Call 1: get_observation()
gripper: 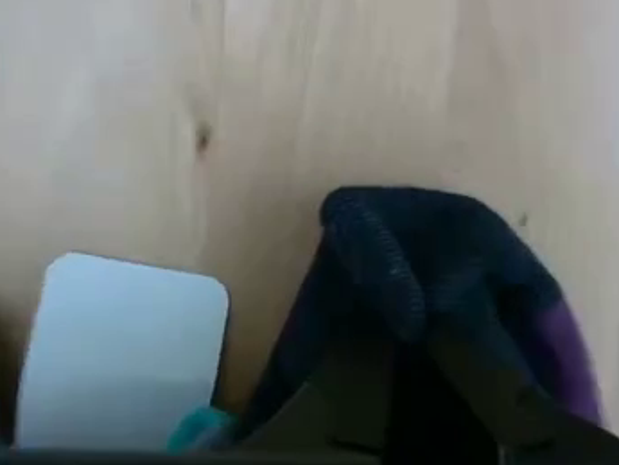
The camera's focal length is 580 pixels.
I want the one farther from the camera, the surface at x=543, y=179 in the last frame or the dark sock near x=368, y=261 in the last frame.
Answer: The surface at x=543, y=179 in the last frame.
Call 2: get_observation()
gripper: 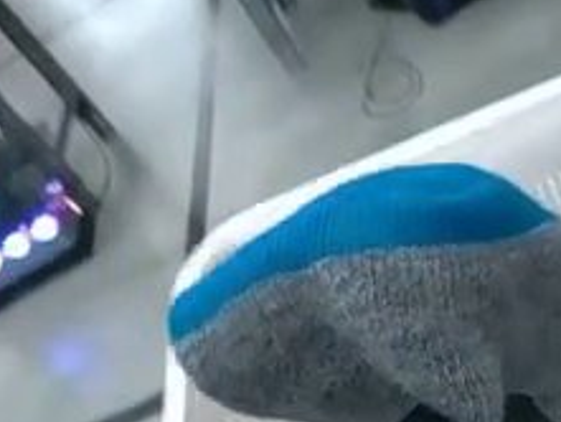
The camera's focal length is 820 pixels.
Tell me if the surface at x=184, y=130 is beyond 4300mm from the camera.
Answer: Nope.
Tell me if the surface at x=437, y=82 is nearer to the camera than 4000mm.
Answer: Yep.
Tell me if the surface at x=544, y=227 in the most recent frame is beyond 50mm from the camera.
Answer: Yep.
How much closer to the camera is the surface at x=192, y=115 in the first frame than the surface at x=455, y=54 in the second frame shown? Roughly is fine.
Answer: 2513mm.
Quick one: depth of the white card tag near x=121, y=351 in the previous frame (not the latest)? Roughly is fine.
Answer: 117mm.
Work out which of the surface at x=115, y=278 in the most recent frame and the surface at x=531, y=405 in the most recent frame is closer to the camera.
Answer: The surface at x=531, y=405 in the most recent frame.
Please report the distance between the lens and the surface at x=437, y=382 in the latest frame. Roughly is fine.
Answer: 92mm.
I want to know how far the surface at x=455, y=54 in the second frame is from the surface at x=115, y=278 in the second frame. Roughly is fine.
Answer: 1343mm.
